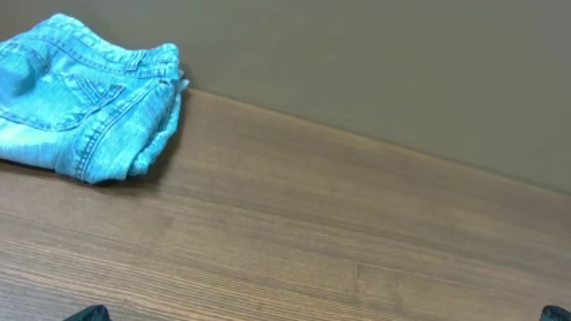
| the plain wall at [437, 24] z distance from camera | 20.6 inches. |
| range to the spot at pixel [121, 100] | 18.0 inches. |
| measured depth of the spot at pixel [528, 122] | 22.6 inches. |
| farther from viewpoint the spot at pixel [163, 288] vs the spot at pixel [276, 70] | The spot at pixel [276, 70]. |
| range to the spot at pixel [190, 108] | 21.8 inches. |
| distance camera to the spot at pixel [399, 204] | 19.1 inches. |
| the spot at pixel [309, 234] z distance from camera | 15.8 inches. |
